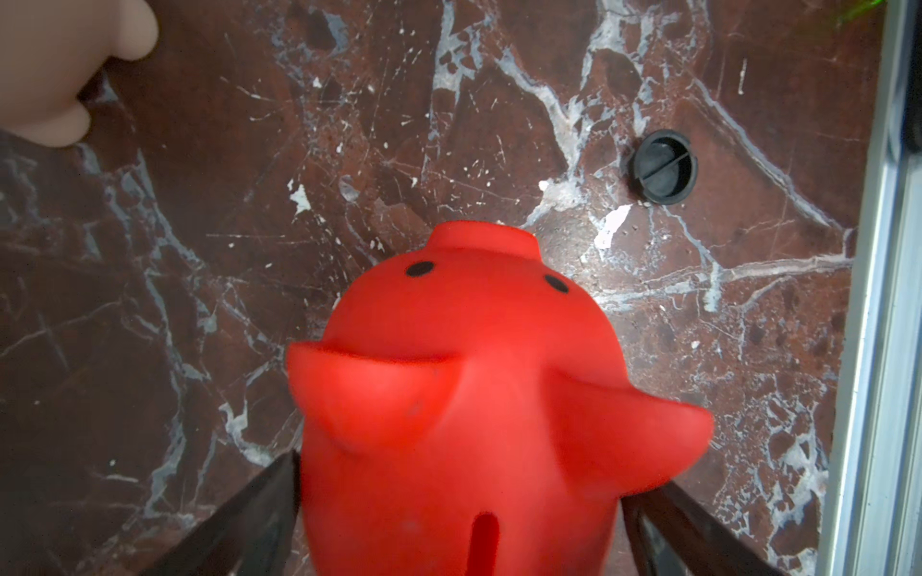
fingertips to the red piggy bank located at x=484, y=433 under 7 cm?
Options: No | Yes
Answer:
Yes
